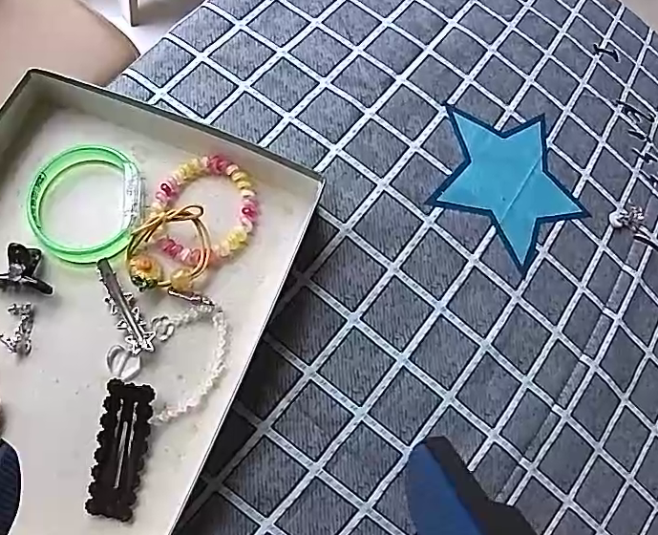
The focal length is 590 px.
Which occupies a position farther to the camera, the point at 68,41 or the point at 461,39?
the point at 68,41

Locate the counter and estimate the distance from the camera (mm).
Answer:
(418, 310), 374 mm

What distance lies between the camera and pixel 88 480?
0.300 m

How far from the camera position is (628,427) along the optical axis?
0.381m

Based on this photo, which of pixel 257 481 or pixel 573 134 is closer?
pixel 257 481

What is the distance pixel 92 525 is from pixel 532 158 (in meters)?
0.397

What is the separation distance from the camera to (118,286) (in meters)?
0.328

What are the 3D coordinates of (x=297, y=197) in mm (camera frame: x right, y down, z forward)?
(-20, -45, 375)

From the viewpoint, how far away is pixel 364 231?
1.254ft

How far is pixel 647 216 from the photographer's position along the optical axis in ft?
1.441

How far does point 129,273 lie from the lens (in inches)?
13.17

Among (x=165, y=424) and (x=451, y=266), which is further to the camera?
(x=451, y=266)

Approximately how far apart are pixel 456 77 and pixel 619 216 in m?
0.167

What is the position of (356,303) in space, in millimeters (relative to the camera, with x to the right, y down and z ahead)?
(18, 22, 368)

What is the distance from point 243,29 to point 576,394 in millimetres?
355

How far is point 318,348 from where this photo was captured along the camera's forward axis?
355 millimetres

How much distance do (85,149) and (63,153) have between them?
15mm

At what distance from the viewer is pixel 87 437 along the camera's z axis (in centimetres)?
30.7
